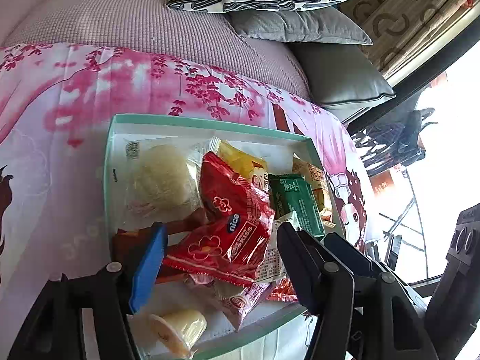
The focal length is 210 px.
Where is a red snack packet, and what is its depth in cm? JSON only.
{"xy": [226, 249], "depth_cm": 11.9}
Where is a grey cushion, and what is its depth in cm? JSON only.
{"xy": [326, 24], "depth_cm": 39.8}
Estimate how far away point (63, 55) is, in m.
0.196
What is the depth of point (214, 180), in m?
0.138
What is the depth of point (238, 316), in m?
0.153
